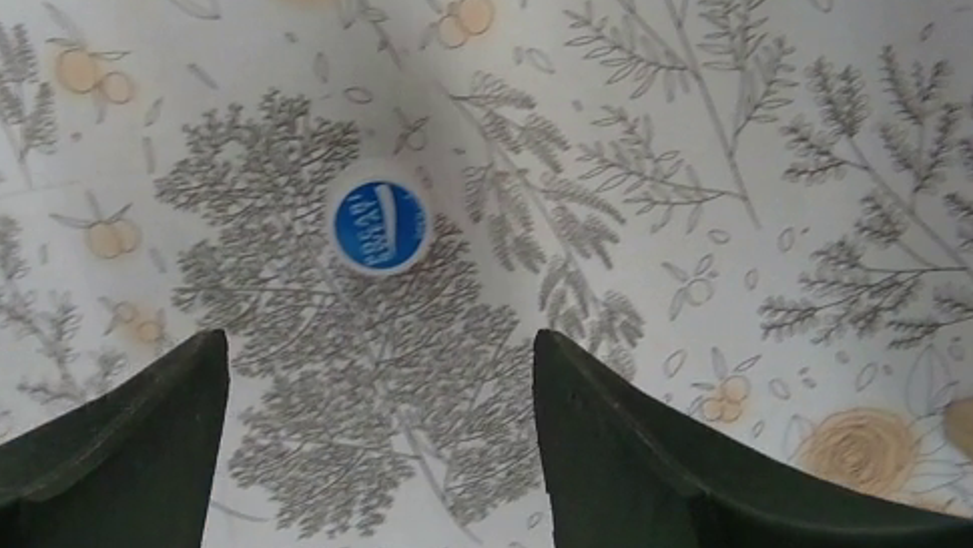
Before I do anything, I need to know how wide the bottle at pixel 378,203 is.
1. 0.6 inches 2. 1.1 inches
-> 2
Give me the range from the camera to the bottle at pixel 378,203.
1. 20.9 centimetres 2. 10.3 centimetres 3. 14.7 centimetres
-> 1
